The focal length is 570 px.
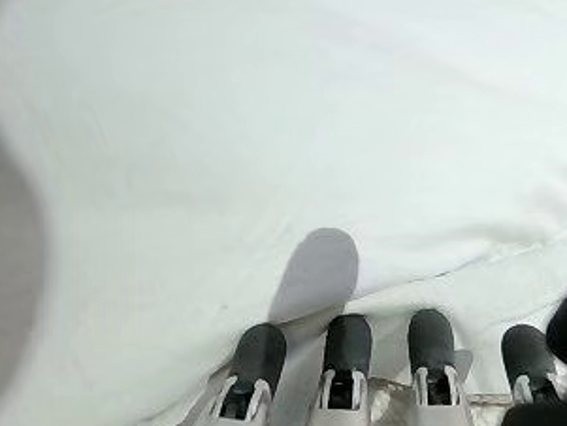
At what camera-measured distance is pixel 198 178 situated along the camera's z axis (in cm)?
17.1

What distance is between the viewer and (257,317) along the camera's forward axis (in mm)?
157

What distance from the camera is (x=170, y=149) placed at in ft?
0.57

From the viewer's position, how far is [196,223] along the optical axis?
0.541 feet

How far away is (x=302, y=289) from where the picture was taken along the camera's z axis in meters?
0.16

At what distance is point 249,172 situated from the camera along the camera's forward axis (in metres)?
0.18

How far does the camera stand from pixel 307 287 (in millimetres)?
164

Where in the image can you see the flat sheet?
(264, 68)
